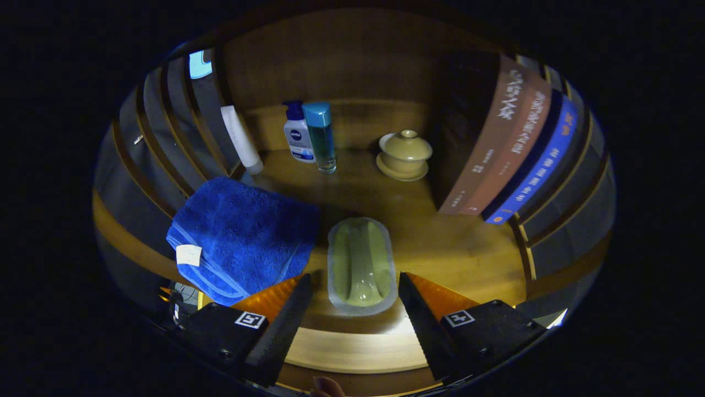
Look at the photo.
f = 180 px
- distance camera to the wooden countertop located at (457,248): 20.9 centimeters.
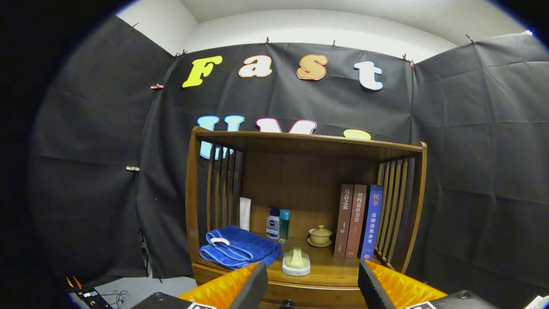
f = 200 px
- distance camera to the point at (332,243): 62.2 centimeters.
